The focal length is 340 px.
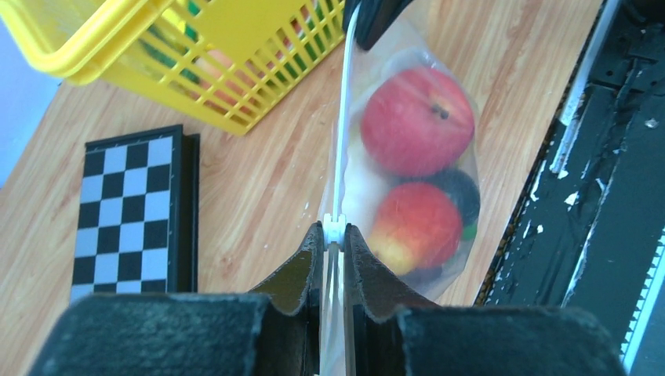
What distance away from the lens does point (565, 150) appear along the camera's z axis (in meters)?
0.353

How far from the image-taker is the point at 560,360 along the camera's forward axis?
0.031m

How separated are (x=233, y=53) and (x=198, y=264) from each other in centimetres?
26.2

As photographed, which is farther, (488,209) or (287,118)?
(287,118)

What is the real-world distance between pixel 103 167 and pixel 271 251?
0.861ft

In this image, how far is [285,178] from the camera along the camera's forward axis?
424 millimetres

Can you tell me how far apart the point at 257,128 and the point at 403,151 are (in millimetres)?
286

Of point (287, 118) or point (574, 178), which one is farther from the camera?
point (287, 118)

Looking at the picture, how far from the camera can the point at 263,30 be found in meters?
0.321

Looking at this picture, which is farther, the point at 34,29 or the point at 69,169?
the point at 69,169

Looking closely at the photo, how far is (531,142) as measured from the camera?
363 mm

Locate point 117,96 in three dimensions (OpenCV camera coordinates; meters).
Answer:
(-0.346, -0.148, 0.523)

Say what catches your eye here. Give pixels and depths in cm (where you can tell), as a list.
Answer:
- zipper (342,117)
- orange-red fruit (416,227): 20.5 cm

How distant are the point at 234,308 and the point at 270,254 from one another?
38.7 centimetres

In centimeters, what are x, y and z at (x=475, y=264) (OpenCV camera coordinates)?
(14.3, 7.6, 35.2)

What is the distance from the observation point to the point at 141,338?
0.031 metres

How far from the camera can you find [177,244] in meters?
0.402

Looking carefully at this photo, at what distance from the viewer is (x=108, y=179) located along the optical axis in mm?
445
